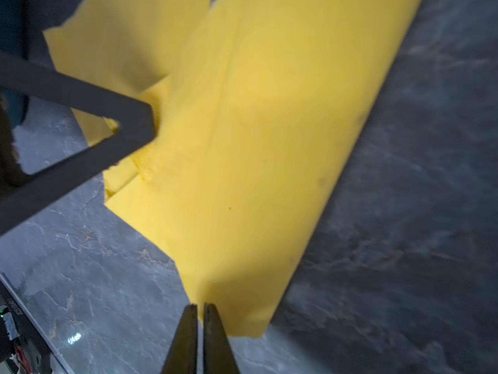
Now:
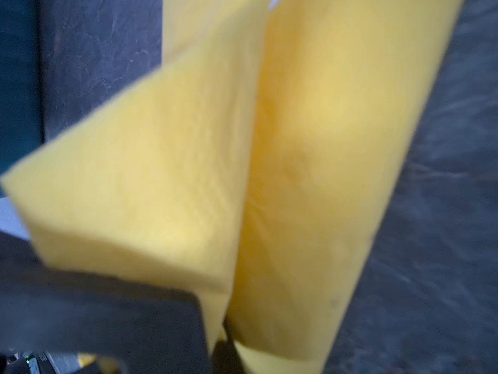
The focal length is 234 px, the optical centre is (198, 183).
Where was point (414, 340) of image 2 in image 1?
[416, 223]
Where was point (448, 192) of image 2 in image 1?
[468, 79]
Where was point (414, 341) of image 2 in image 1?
[416, 223]
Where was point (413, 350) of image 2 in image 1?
[414, 232]
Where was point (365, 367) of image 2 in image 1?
[367, 256]
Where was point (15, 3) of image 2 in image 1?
out of view
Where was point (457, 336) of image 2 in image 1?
[455, 212]
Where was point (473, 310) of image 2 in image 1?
[473, 186]
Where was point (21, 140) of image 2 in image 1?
hidden
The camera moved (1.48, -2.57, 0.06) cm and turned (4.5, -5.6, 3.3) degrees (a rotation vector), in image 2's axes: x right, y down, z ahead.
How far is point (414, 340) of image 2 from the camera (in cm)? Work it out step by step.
Same point in image 1: (416, 223)
Lens distortion: small, but non-square pixels can throw off triangulation
Depth by eye ≈ 5.9 cm
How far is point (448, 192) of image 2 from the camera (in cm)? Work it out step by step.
Same point in image 1: (468, 79)
Lens distortion: small, but non-square pixels can throw off triangulation
Depth by eye ≈ 5.2 cm
